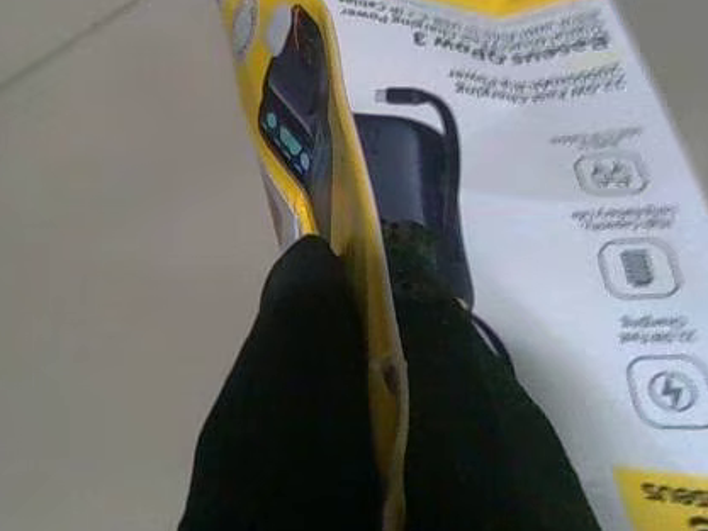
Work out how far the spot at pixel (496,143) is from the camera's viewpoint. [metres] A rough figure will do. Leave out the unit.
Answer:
0.14
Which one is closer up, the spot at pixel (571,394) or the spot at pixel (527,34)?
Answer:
spot at pixel (571,394)
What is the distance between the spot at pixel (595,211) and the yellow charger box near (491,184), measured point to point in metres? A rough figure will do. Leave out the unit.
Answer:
0.02
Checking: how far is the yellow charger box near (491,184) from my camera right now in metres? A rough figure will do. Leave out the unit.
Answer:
0.14
